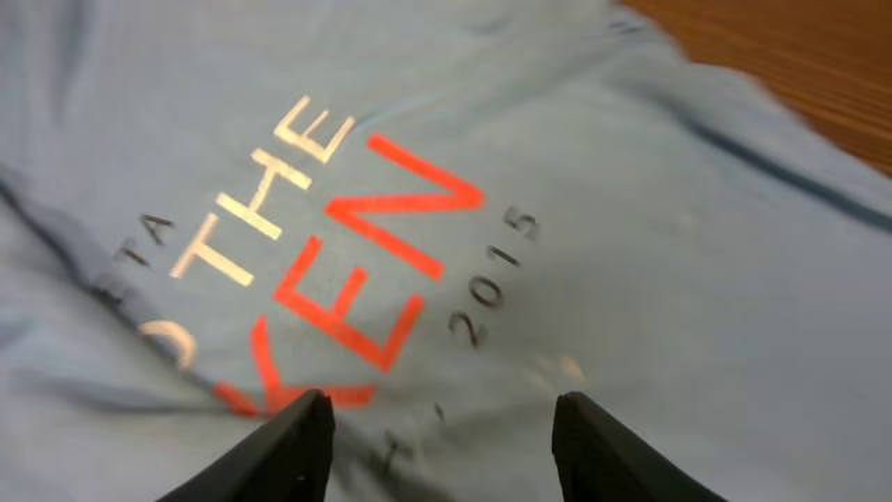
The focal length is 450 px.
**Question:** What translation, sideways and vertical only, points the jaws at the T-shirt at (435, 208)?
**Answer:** left 0.003 m and up 0.008 m

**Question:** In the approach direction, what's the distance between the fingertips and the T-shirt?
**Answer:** 0.109 m

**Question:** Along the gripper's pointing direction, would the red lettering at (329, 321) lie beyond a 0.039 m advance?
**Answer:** yes

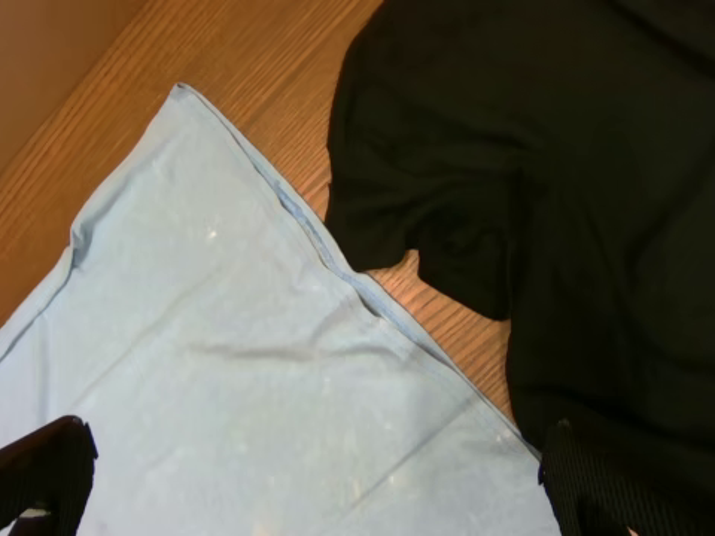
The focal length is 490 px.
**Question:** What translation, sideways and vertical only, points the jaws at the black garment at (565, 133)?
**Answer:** right 0.180 m and up 0.013 m

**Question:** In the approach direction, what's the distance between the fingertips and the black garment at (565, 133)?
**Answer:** 0.291 m

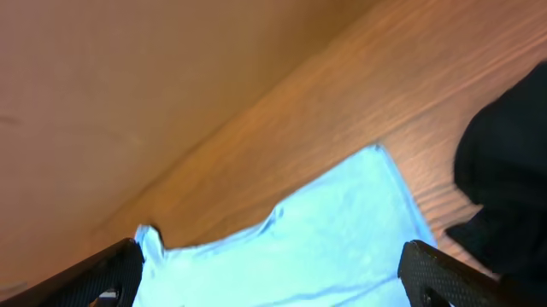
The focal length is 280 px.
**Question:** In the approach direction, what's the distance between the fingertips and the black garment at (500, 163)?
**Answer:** 0.180 m

